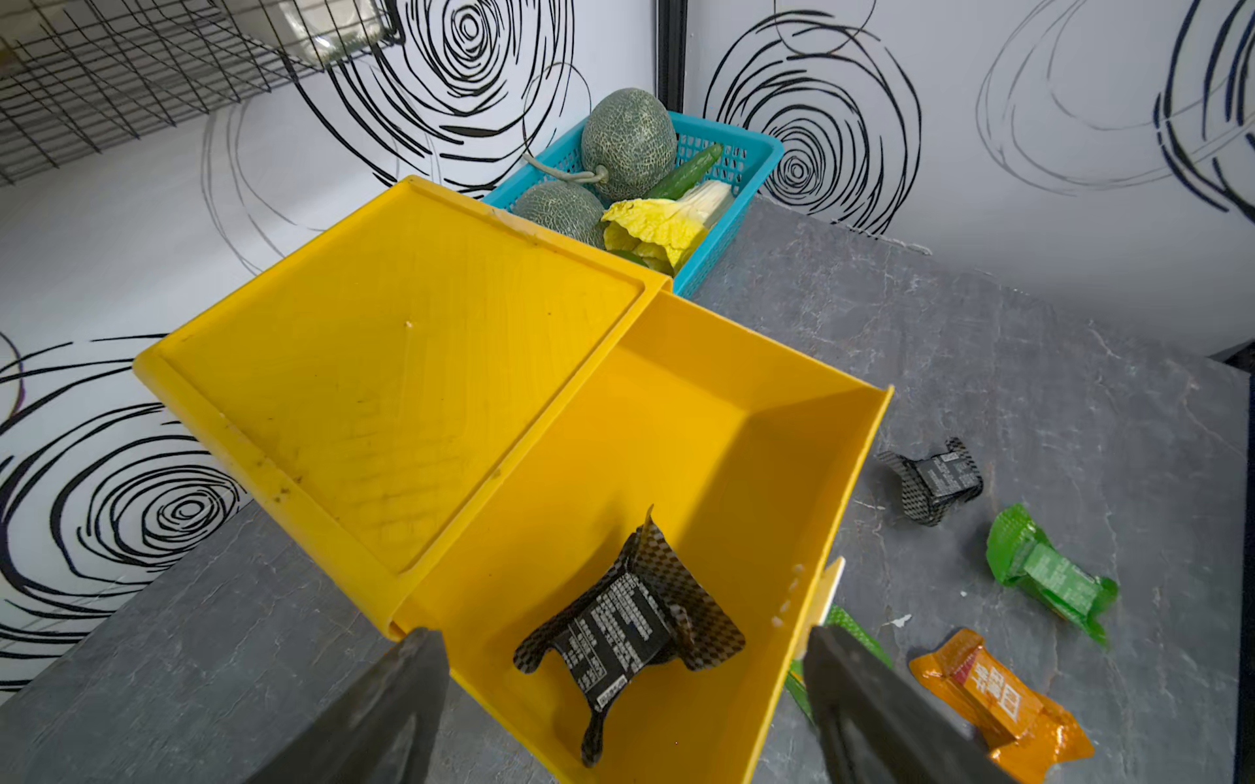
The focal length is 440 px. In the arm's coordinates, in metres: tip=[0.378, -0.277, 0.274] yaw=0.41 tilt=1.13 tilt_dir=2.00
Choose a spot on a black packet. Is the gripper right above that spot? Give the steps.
Black packet: pixel (628, 628)
Going straight down, the gripper lands at: (637, 700)
Gap right in the picture ≈ -0.003 m
Gap up in the picture ≈ 0.022 m
Picture right, in the arm's axes = (cos(yaw), sin(yaw)) = (cos(0.41), sin(0.41)) = (0.917, 0.399)
Picture up, in the arm's axes = (-sin(yaw), cos(yaw)) = (-0.399, 0.917)
Move = gap right × picture right + gap up × picture up = -0.003 × (0.917, 0.399) + 0.022 × (-0.399, 0.917) = (-0.012, 0.019) m
Target = tip + move = (0.378, -0.277) + (-0.012, 0.019) = (0.366, -0.258) m
Distance to move = √((-0.012)² + 0.019²) = 0.022 m
Lined up (within 0.02 m)? 0.022 ≥ 0.02, so no
